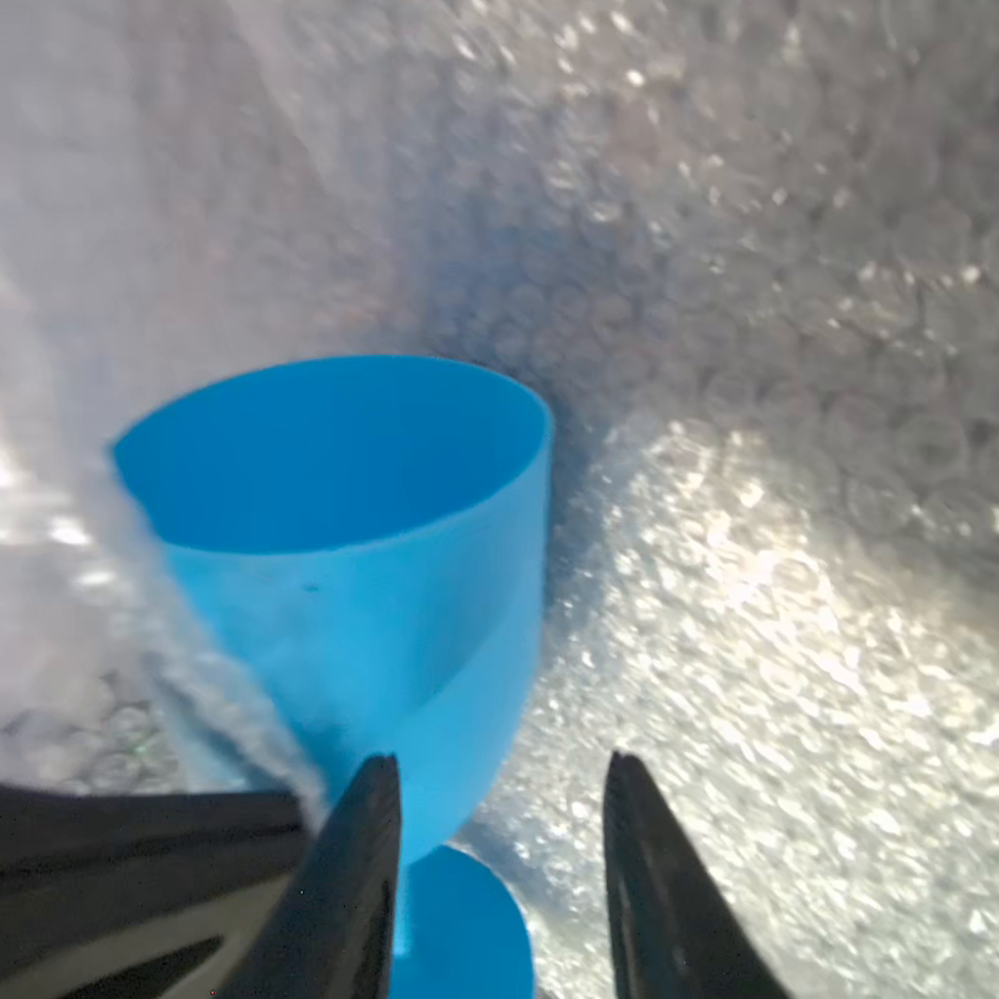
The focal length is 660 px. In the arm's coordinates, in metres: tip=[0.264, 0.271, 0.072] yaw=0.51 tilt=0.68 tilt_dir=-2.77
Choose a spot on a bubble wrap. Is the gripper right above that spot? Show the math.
Bubble wrap: at (910, 178)
Going straight down, the gripper lands at: (683, 590)
Gap right in the image: about 0.026 m
Gap up in the image: about 0.078 m
Image right, in the arm's axes = (cos(yaw), sin(yaw)) = (cos(0.51), sin(0.51)) = (0.873, 0.488)
Image up, in the arm's axes = (-sin(yaw), cos(yaw)) = (-0.488, 0.873)
Move = gap right * image right + gap up * image up = 0.026 * (0.873, 0.488) + 0.078 * (-0.488, 0.873) = (-0.015, 0.081) m
Goal = tip + move = (0.264, 0.271) + (-0.015, 0.081) = (0.249, 0.352) m
Distance to move = sqrt((-0.015)^2 + 0.081^2) = 0.082 m
Lined up (within 0.02 m)? 0.082 >= 0.02, so no
